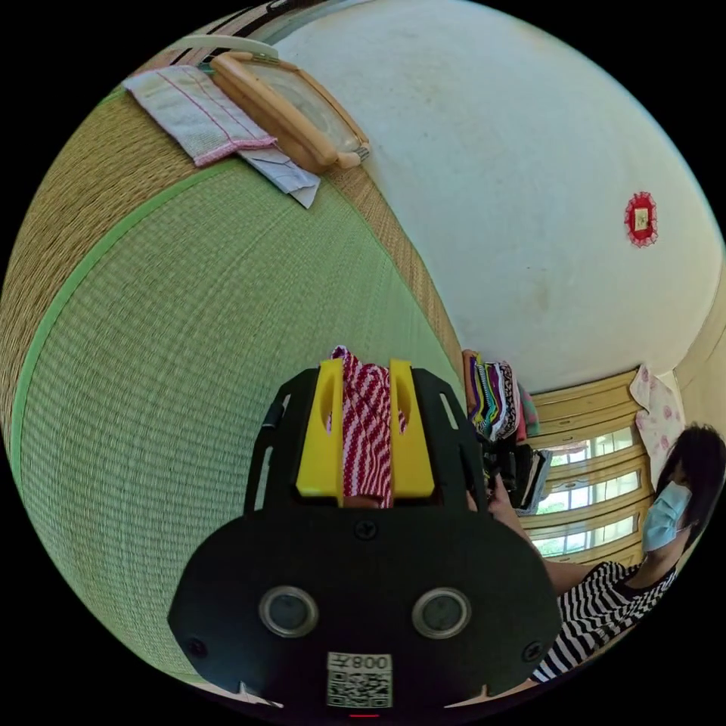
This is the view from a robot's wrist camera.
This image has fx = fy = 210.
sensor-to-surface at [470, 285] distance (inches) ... 34.3
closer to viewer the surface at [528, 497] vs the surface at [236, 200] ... surface at [236, 200]
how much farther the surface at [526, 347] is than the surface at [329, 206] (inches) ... 32.6
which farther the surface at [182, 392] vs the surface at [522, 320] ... surface at [522, 320]
